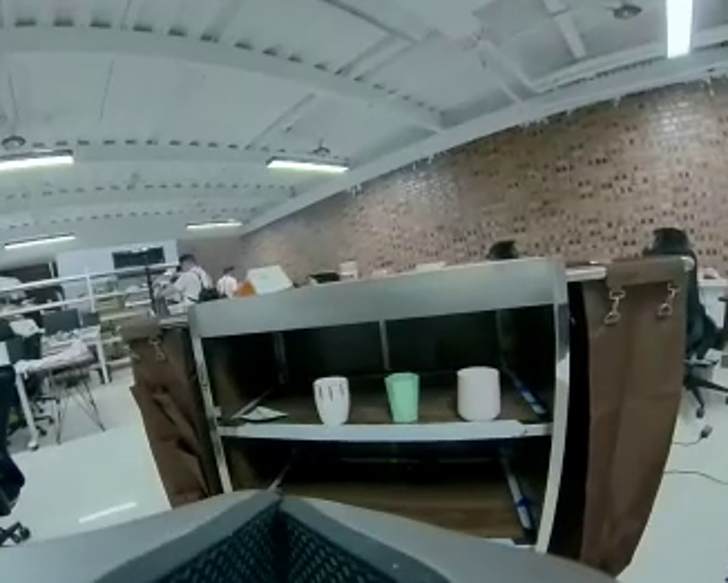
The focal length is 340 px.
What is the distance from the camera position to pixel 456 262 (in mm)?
4316

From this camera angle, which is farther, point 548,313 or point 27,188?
point 27,188

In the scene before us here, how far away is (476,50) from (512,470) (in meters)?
2.78

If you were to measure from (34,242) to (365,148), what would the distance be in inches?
202.71

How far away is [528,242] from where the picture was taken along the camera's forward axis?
12.301 feet

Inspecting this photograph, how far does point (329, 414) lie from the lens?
697 millimetres

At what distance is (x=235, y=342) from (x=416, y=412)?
50.1 centimetres

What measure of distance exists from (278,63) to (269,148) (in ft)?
6.18

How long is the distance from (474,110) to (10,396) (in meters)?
4.94

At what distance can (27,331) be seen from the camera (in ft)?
8.76

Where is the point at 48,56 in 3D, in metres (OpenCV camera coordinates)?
(-1.780, -1.519, 1.280)

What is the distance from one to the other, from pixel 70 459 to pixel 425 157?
16.361 feet

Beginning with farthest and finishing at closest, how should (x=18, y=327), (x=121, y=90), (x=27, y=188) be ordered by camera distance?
(x=27, y=188) → (x=18, y=327) → (x=121, y=90)

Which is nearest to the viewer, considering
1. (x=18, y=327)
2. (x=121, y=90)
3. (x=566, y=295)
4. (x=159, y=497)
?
(x=566, y=295)

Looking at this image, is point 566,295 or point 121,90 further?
point 121,90

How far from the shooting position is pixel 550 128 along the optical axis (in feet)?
11.22

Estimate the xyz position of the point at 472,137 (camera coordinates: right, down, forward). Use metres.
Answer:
(1.320, -1.817, 3.941)

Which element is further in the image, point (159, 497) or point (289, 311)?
point (159, 497)

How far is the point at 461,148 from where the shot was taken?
161.09 inches

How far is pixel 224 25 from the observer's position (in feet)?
6.20

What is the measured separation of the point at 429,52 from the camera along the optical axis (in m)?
2.76

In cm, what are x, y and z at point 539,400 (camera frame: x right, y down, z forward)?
(39.0, 22.8, 70.4)

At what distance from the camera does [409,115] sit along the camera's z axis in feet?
12.11
